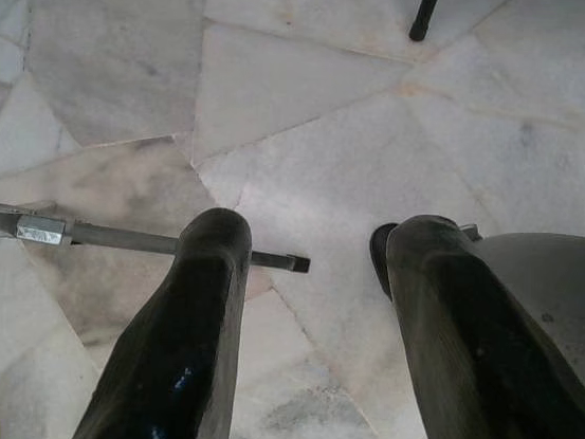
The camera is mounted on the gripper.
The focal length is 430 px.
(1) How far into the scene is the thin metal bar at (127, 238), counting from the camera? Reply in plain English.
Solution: Depth: 41.4 cm.
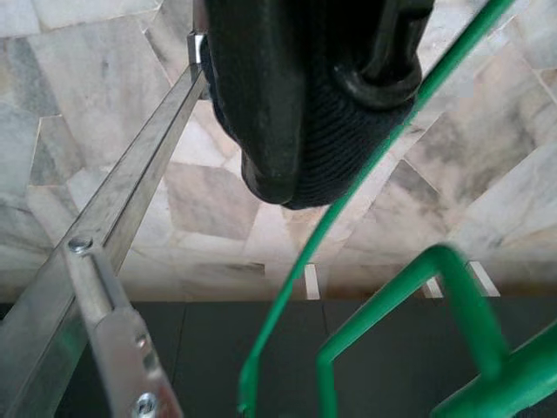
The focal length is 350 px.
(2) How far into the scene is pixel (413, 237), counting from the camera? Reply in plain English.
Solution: Depth: 110.5 cm.
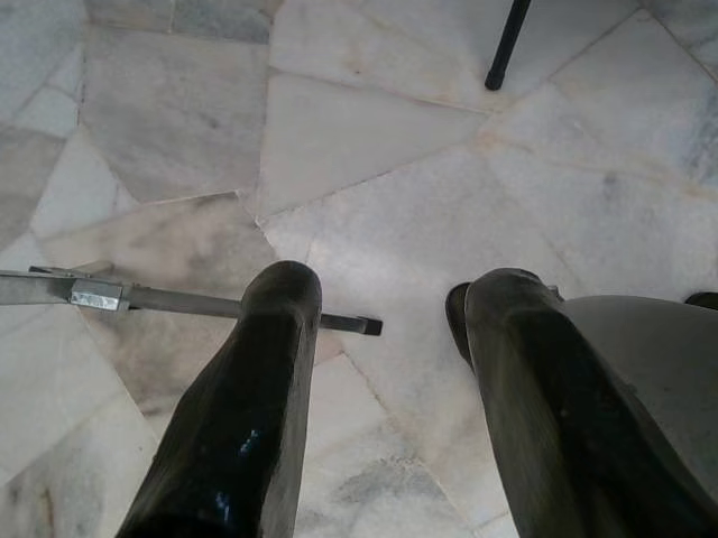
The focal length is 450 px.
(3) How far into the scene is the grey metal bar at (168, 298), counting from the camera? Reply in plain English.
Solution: Depth: 40.1 cm.
